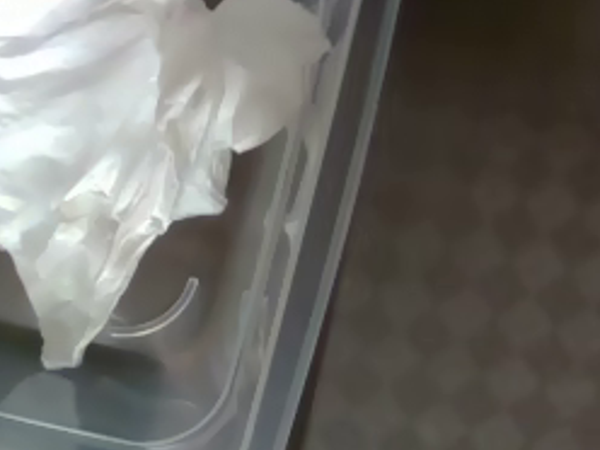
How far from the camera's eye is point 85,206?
200 mm

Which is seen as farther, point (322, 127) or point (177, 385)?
point (177, 385)

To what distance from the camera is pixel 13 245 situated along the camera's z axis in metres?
0.196

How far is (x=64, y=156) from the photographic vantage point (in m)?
0.199

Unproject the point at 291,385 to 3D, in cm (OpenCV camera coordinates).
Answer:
(-0.2, 2.8, 14.1)

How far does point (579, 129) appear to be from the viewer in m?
0.245

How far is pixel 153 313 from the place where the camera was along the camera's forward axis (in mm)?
229

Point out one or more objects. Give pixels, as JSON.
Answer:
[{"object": "clear tub", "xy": [342, 158]}]

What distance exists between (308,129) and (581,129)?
0.388 feet

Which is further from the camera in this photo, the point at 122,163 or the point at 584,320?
the point at 584,320

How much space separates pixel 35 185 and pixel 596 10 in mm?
167

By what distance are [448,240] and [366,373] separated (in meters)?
0.046

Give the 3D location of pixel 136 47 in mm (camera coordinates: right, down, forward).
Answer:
(-44, -48, 207)

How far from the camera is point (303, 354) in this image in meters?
0.141

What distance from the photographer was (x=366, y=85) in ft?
0.463

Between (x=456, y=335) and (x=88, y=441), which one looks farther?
(x=456, y=335)

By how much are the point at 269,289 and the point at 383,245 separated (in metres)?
0.089

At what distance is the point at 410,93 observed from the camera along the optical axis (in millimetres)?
238
